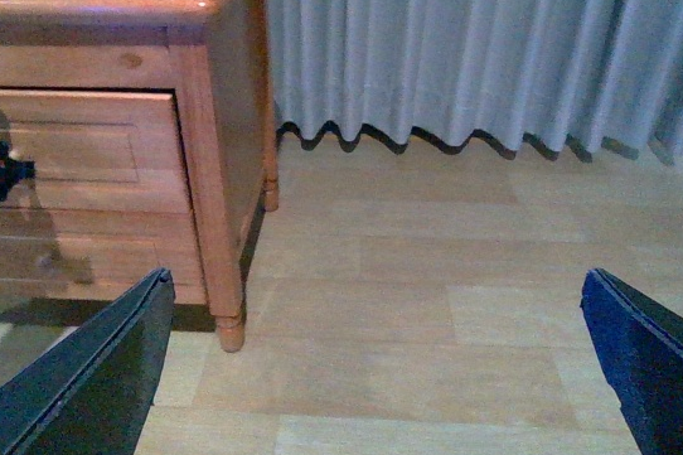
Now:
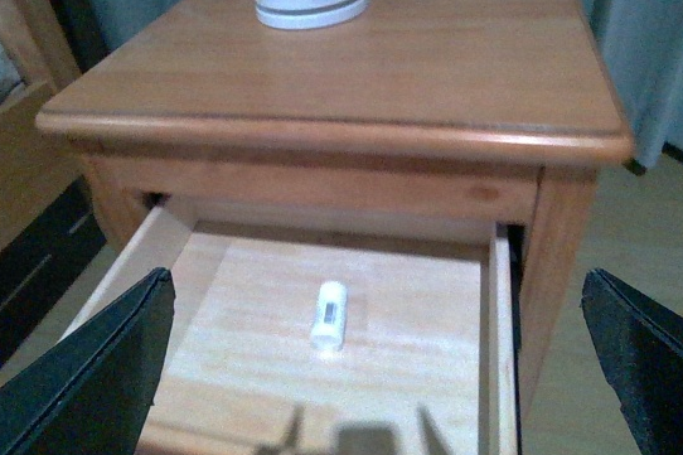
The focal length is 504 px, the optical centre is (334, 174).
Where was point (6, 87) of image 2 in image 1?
out of view
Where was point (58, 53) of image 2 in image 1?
out of view
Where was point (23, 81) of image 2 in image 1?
out of view
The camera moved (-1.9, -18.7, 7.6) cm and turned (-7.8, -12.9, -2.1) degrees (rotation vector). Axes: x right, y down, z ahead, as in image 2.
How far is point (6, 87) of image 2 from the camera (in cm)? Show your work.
In image 1: out of view, so can't triangulate
Depth by eye ≈ 73.3 cm
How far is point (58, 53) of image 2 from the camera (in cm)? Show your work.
In image 1: out of view, so can't triangulate
Depth by eye ≈ 78.5 cm
